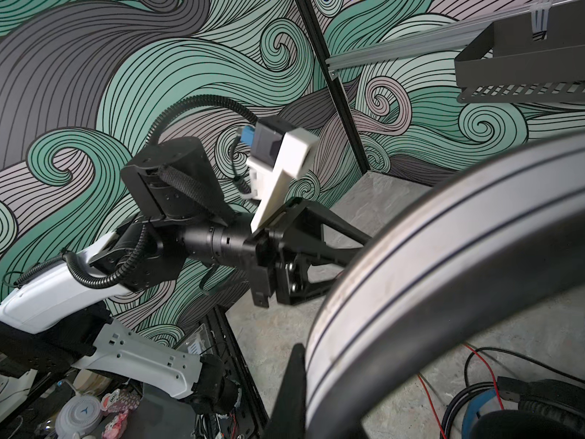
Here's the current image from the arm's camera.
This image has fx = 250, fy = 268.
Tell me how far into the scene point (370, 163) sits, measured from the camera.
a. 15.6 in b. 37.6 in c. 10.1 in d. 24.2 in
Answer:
b
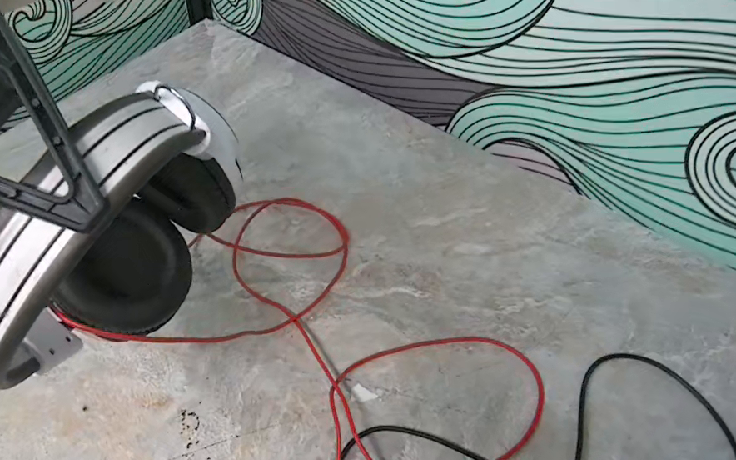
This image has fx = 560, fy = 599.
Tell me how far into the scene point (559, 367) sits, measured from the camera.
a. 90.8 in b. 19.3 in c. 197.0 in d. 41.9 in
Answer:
b
